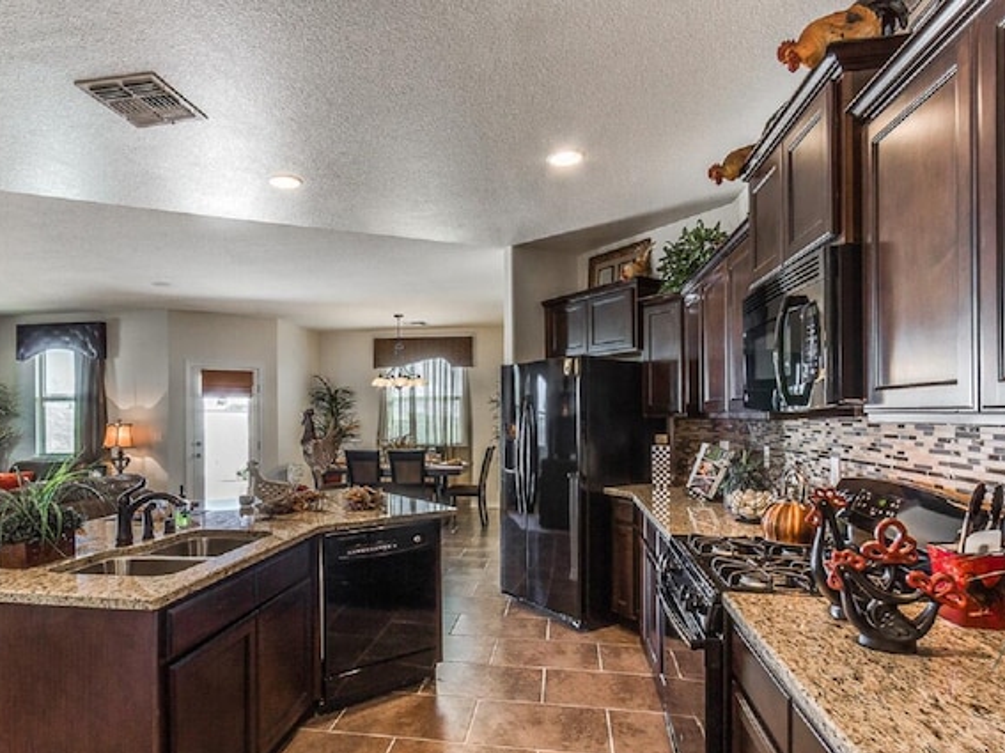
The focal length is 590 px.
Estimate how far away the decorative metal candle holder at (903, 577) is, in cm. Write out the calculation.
Opposite edges: (831, 551), (915, 647)
Actual span ~ 27.4 cm
Span in the image = sqrt((915 - 831)**2 + (647 - 551)**2) = 128 px
Distance = focal length * actual span / span in the image = 590 * 27.4 / 128 = 126.3 cm
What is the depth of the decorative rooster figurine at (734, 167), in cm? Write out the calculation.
Opposite edges: (708, 178), (755, 145)
Actual span ~ 22.1 cm
Span in the image = sqrt((755 - 708)**2 + (178 - 145)**2) = 57 px
Distance = focal length * actual span / span in the image = 590 * 22.1 / 57 = 228.8 cm
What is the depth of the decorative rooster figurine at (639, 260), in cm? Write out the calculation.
Opposite edges: (641, 242), (641, 277)
Actual span ~ 23.8 cm
Span in the image = 277 - 242 = 35 px
Distance = focal length * actual span / span in the image = 590 * 23.8 / 35 = 401.2 cm
